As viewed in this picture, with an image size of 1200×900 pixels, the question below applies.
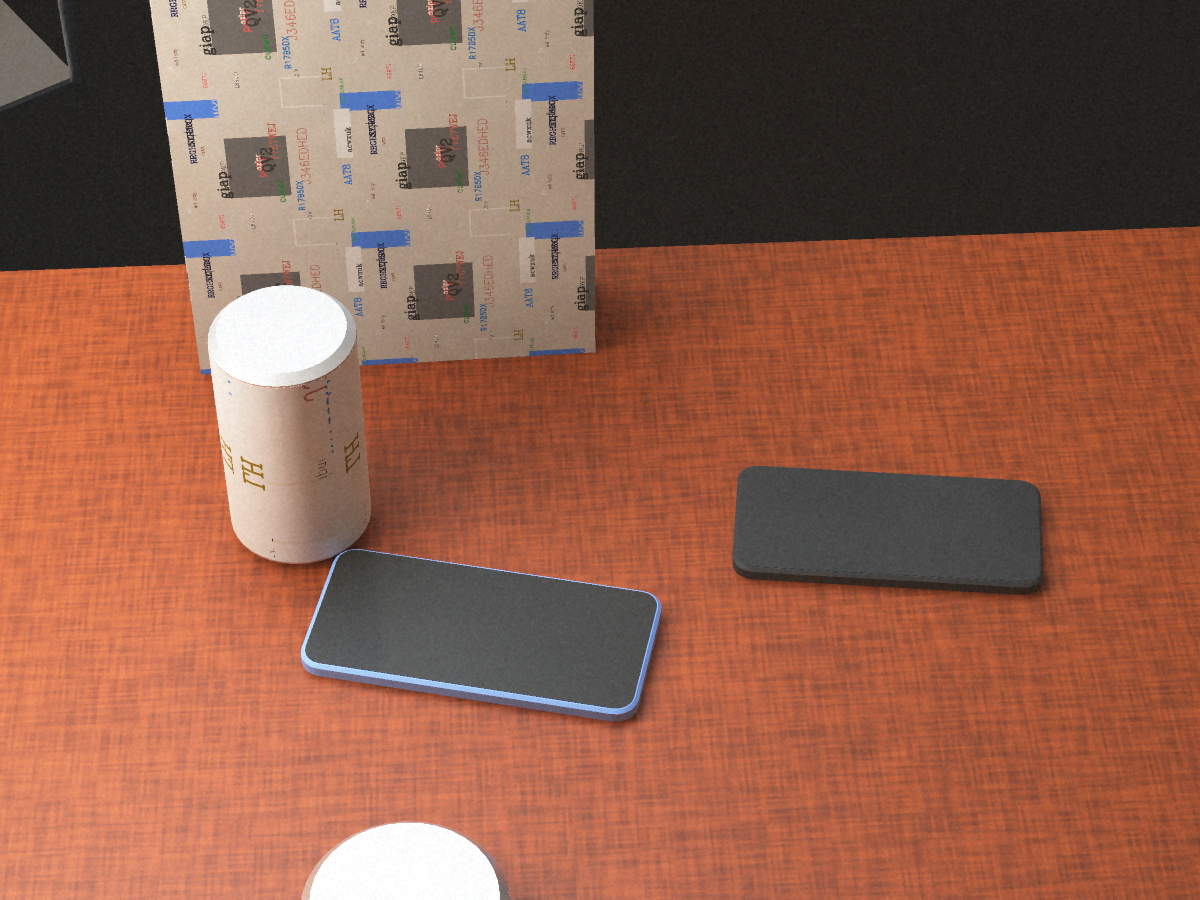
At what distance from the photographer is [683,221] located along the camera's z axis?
2598 mm

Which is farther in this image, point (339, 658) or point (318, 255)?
point (318, 255)

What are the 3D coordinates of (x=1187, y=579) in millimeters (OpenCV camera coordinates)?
(273, 60, 1331)

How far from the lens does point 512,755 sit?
1258 millimetres

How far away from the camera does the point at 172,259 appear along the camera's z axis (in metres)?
2.563

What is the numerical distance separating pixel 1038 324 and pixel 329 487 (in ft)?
1.264

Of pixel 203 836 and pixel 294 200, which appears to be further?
pixel 294 200

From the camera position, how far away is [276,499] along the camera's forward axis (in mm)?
1304

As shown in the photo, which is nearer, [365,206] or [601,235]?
[365,206]

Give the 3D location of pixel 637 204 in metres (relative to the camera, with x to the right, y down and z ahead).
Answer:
(0.034, -0.224, 2.615)

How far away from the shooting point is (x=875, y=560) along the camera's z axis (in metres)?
1.329

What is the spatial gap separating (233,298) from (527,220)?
0.490ft

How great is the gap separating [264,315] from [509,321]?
0.577 feet

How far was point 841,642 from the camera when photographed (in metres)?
1.304

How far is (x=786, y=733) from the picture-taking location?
1.266 metres

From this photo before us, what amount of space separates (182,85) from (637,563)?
0.303 meters

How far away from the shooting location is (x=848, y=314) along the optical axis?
1.461 metres
